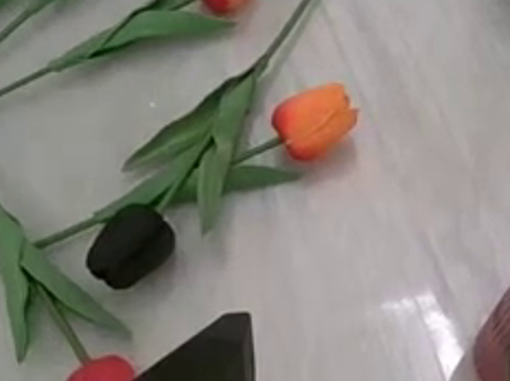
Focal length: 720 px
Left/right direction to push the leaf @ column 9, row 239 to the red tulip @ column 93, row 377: right.
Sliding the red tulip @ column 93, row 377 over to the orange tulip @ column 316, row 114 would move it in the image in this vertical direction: up.
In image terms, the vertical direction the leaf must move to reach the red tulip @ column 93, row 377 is down.
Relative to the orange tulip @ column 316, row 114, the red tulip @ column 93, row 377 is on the left in the image.
